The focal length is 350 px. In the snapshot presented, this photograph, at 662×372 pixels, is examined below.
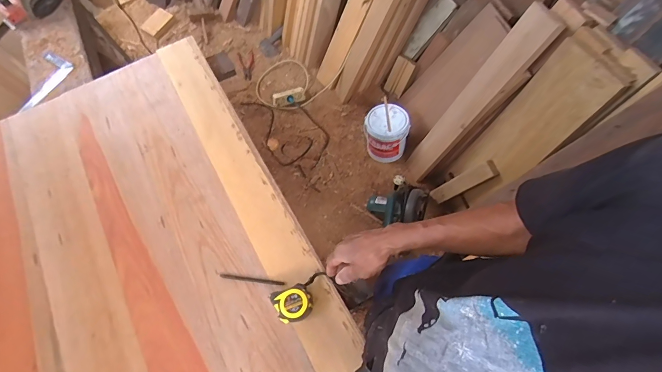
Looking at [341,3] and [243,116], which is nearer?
[341,3]

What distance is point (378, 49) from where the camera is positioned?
161.3 cm

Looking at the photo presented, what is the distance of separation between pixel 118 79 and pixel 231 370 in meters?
0.819

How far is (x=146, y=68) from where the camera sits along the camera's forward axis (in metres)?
0.989

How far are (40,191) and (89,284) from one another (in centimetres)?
28.1

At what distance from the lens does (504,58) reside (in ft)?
3.526

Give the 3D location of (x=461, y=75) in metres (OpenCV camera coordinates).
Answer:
(0.585, -0.497, 1.584)

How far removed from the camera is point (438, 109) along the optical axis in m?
1.747

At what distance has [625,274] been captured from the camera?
214 mm

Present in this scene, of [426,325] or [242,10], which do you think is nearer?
[426,325]

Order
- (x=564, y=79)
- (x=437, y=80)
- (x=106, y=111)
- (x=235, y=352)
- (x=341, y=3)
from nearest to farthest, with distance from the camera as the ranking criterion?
(x=235, y=352) < (x=106, y=111) < (x=564, y=79) < (x=341, y=3) < (x=437, y=80)

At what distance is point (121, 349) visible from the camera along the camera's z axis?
2.237ft

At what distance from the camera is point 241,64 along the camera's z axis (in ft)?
5.912

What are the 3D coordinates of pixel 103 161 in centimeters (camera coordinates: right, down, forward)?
(-56.4, -6.1, 87.3)

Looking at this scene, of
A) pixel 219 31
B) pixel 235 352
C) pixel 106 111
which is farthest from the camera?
pixel 219 31

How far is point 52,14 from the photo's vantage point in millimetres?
1155

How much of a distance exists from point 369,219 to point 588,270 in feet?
4.120

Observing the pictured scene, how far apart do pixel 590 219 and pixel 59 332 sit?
895mm

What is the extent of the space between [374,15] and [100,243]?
1.277 m

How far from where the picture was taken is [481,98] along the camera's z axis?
123.2cm

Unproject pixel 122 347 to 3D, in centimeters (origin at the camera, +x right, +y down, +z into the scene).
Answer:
(-40.5, 31.2, 68.3)

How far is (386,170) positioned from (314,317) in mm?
981
